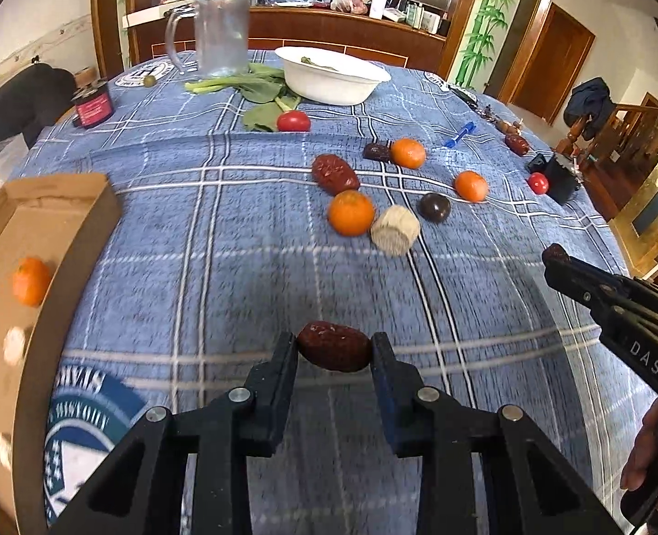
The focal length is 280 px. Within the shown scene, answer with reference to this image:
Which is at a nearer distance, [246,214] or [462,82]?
[246,214]

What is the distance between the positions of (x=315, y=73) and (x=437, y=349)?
0.298 meters

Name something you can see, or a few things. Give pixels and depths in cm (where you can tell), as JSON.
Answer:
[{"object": "white bowl", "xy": [331, 78], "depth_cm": 26.7}, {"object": "large red date", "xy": [335, 173], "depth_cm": 20.8}, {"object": "small dark date", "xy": [377, 152], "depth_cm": 24.7}, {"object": "clear jug", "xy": [220, 34]}, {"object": "tomato", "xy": [293, 120], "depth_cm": 24.5}, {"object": "pale cork-like block", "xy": [395, 230], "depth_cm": 17.6}]

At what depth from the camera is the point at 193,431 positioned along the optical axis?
0.061 m

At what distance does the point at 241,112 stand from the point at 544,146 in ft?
1.712

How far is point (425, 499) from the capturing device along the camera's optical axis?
0.042 meters

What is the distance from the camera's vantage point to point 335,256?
0.187 metres

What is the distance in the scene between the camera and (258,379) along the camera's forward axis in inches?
3.28

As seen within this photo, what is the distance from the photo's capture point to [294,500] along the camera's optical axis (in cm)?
10.2

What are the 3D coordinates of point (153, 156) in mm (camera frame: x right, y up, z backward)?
(-170, 107, -220)

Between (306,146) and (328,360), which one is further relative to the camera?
(306,146)

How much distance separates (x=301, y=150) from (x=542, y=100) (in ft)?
16.926

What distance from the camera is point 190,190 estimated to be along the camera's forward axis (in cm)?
20.4

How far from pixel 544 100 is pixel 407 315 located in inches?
206.40

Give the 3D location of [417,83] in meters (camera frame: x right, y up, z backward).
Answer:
(0.164, 0.344, -0.428)

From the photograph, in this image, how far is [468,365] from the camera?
0.155 metres

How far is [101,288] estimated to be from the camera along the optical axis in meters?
0.147
